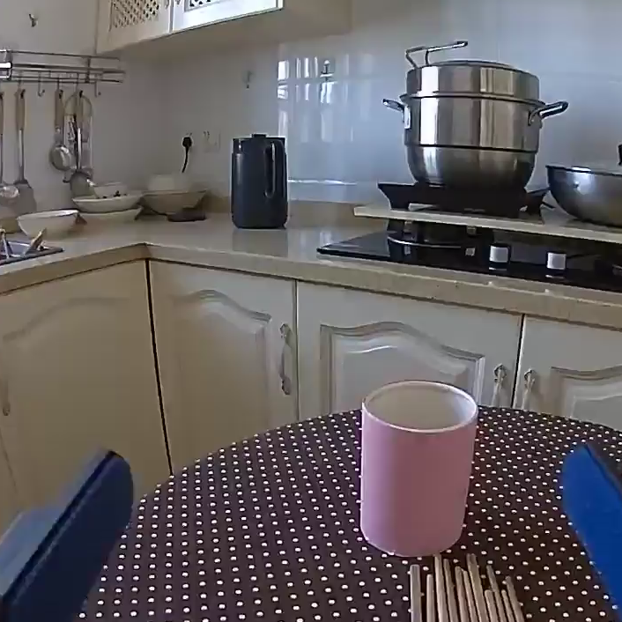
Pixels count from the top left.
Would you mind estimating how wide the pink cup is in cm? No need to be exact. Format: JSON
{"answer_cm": 8}
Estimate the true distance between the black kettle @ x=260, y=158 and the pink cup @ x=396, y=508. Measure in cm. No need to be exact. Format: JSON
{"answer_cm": 106}
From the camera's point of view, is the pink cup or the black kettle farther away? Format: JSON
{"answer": "black kettle"}
